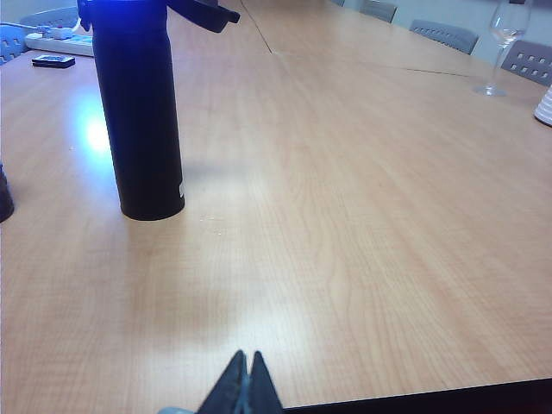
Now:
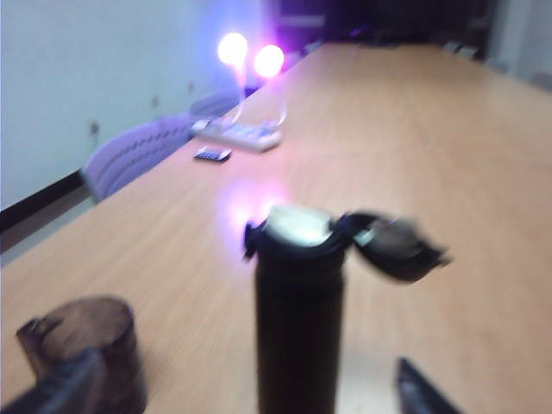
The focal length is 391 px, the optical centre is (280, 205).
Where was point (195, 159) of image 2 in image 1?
[35, 62]
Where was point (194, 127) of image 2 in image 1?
[29, 36]
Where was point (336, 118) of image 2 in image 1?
[187, 34]
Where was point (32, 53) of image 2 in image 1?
out of view
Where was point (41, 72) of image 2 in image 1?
out of view
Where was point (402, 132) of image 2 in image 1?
[249, 43]
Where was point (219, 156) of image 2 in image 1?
[62, 60]
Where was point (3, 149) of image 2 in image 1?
out of view
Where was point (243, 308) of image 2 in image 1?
[101, 152]
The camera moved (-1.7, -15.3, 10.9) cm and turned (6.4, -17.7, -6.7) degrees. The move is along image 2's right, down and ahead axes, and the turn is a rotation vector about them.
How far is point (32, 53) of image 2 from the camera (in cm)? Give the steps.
Same point in image 1: out of view, so can't triangulate
Estimated depth: about 233.2 cm
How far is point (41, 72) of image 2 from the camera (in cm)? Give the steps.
Same point in image 1: out of view, so can't triangulate
Estimated depth: about 241.8 cm
